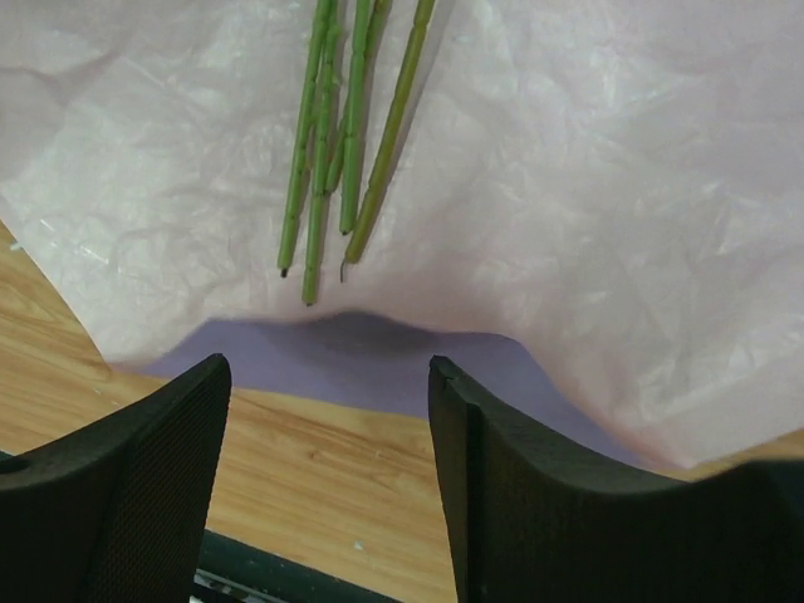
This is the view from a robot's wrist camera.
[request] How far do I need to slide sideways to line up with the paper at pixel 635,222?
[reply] About 115 mm right, I think.
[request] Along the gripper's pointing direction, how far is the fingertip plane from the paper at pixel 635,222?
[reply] The paper at pixel 635,222: 75 mm.
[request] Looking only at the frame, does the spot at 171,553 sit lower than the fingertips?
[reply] Yes.
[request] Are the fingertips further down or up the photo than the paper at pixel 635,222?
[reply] In the photo, the fingertips appear further down.
